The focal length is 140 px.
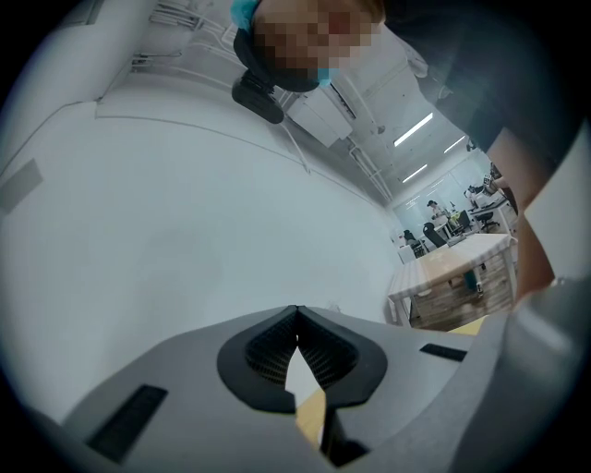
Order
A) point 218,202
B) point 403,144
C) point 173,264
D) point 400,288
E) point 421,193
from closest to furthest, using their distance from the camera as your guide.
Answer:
point 173,264 → point 218,202 → point 400,288 → point 403,144 → point 421,193

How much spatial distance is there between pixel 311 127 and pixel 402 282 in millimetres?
2127

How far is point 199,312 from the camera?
12.00 inches

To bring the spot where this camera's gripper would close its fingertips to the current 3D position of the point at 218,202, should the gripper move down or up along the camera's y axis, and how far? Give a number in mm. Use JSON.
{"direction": "up", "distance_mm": 194}

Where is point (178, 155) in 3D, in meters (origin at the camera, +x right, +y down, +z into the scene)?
(-0.529, -0.372, 0.466)

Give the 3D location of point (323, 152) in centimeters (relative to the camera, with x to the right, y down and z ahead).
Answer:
(58.4, -177.1, 262.0)

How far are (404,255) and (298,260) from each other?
316.0cm

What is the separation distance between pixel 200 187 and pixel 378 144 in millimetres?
4453

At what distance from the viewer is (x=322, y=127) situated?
1.646 m

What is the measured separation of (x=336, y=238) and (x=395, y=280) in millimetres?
865

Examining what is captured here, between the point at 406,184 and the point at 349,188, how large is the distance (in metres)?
5.491

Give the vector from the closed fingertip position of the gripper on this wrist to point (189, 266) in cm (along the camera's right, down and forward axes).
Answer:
(-31.6, 3.1, 23.5)

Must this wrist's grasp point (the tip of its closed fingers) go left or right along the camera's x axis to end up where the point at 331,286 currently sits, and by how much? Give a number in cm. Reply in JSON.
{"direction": "right", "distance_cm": 18.5}

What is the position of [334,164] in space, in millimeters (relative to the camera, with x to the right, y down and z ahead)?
(789, -1469, 2574)

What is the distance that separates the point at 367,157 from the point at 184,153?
10.007 feet

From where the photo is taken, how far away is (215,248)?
424 mm

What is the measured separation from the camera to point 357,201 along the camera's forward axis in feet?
7.132

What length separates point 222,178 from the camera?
57.8cm

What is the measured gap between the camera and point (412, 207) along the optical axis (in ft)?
17.081

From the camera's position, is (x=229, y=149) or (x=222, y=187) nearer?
(x=222, y=187)

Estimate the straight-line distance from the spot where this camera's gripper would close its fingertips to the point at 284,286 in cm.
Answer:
44.0

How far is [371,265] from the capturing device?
1.246 m

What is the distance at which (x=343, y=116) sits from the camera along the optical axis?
5.109 ft

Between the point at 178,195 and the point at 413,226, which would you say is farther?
the point at 413,226

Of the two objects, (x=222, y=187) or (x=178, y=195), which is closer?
(x=178, y=195)

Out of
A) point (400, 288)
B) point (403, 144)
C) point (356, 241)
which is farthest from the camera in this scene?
point (403, 144)

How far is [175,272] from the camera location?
0.312 meters
